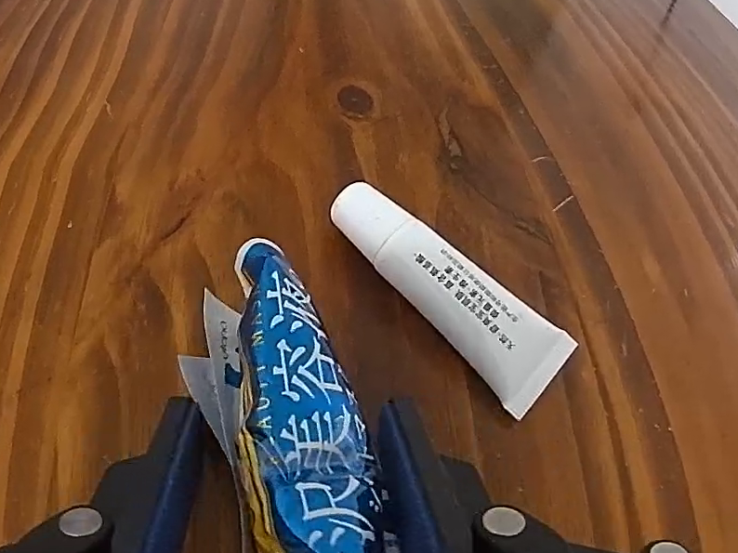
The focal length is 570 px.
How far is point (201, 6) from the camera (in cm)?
25.2
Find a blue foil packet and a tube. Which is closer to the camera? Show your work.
Blue foil packet: pixel (312, 487), depth ≈ 9.1 cm
Tube: pixel (514, 348), depth ≈ 14.0 cm
Comparison: 9.1 < 14.0
Closer: blue foil packet
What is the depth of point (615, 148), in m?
0.225
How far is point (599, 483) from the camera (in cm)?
13.0
